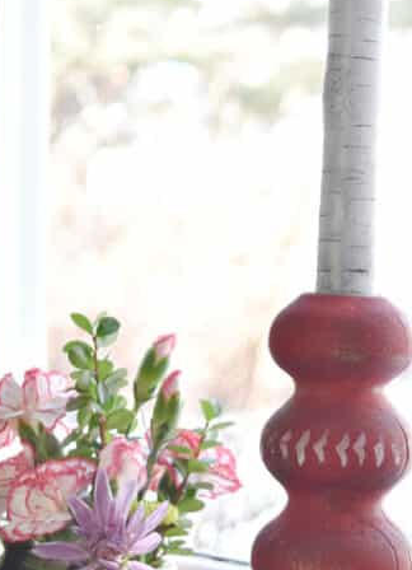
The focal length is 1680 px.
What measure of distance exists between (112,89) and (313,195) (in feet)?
0.59

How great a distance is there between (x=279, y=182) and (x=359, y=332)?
0.25 metres

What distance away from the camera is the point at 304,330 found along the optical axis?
85cm

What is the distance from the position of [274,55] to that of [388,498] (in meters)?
0.29

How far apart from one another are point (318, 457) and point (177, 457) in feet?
0.44

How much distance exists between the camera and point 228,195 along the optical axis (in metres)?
1.10

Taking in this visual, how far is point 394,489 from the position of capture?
3.13ft

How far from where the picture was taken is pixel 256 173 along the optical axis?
109cm

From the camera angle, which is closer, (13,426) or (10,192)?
(13,426)

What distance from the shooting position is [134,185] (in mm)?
1151

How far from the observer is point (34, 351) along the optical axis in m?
1.21

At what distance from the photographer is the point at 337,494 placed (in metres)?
0.85

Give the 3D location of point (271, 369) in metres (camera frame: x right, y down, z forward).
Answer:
(0.04, 0.05, 1.08)

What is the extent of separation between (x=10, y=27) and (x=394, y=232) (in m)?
0.34

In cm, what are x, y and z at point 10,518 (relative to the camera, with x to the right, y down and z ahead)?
(-11, 13, 92)

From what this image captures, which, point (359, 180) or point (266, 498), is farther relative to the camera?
point (266, 498)

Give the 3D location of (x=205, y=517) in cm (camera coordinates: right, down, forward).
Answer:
(0, 15, 112)

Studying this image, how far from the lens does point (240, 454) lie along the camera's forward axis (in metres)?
1.10

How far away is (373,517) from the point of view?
2.82 feet

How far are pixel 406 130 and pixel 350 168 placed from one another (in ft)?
0.59
